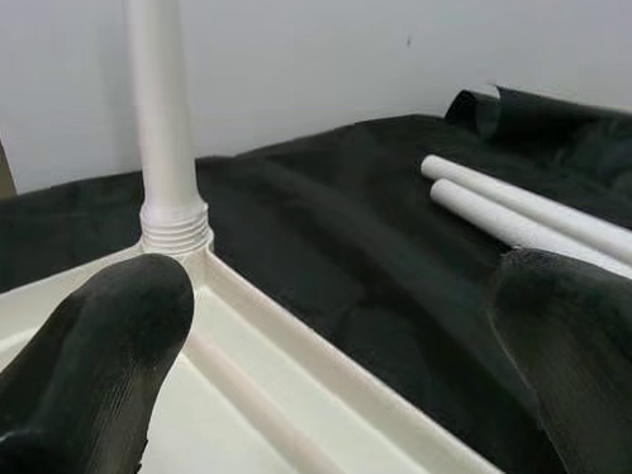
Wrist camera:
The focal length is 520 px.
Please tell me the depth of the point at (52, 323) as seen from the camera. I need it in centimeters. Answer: 6.9 cm.
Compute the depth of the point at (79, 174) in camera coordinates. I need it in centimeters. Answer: 51.4 cm.
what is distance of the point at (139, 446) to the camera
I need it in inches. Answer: 3.1 in.
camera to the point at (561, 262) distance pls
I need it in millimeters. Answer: 86 mm.
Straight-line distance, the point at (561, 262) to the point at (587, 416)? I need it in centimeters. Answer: 2.4 cm.
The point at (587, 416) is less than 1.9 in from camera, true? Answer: No.
